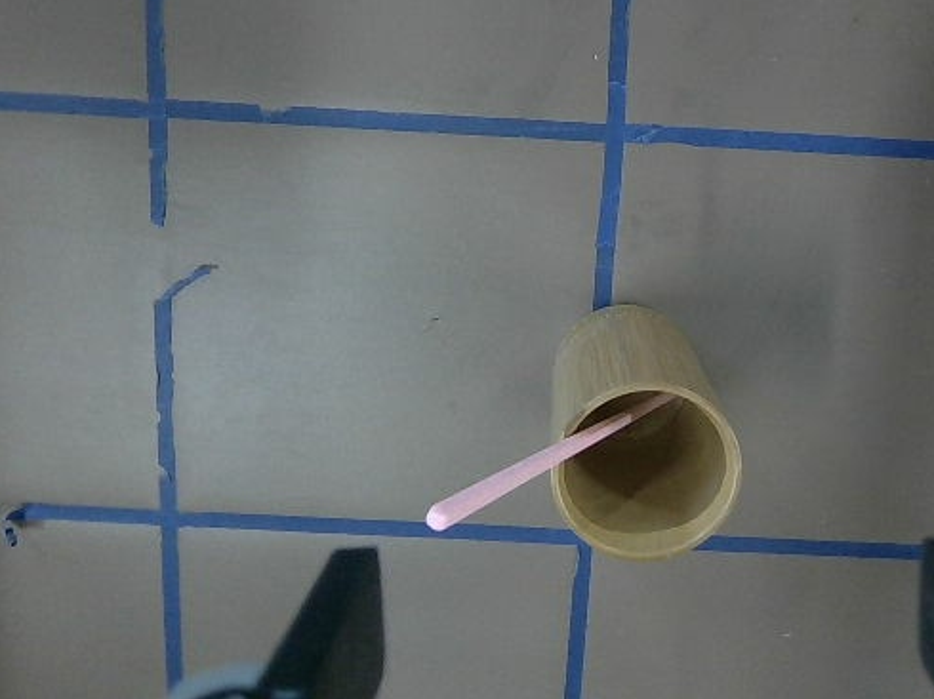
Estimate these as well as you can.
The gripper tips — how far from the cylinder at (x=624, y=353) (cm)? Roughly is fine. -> 26 cm
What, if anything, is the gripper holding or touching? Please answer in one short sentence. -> The gripper does not appear to be holding or touching anything.
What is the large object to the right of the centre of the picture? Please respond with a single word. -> Cup
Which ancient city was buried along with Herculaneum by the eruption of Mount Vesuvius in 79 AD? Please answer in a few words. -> The city of Pompeii
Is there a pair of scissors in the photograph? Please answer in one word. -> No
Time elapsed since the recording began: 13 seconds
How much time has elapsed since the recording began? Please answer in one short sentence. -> 13 seconds have elapsed since the recording began.
